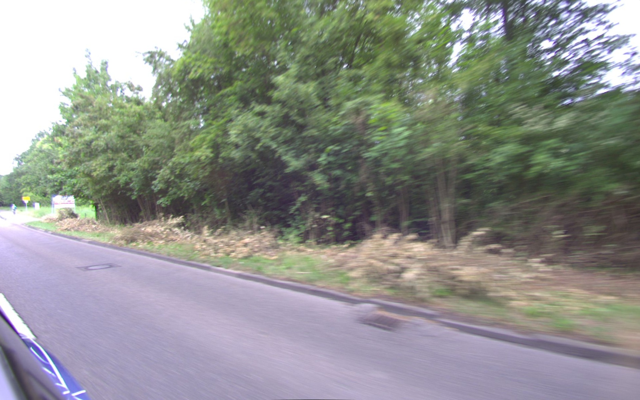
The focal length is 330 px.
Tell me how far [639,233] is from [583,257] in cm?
156

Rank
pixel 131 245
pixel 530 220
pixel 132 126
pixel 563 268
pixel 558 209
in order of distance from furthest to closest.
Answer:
pixel 132 126 > pixel 131 245 > pixel 530 220 > pixel 558 209 > pixel 563 268

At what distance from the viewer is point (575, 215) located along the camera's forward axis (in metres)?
6.17

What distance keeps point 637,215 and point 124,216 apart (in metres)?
24.2

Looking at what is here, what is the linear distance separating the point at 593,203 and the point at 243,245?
7.10m

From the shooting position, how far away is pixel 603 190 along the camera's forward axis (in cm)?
601

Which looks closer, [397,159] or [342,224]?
[397,159]

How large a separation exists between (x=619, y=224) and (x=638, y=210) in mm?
364

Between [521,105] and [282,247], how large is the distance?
6297 millimetres

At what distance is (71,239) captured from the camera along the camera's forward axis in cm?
1489

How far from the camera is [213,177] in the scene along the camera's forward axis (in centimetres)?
1363

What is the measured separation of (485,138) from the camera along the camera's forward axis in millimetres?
8398

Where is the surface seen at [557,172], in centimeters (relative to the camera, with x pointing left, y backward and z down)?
(-445, -610, -48)

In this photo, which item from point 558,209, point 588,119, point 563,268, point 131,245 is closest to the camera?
point 563,268

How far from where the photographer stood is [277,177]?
40.7ft

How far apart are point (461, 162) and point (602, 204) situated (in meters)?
2.72

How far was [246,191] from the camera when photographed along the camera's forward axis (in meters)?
13.4

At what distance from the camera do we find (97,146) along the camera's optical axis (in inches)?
693

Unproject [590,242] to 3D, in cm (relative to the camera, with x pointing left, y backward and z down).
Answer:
(-500, -604, 78)

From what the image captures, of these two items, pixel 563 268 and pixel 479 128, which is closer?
pixel 563 268

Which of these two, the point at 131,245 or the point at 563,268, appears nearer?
the point at 563,268

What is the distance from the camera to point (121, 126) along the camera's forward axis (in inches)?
585

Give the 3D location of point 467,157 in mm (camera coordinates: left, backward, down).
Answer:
(-3456, -7553, -906)
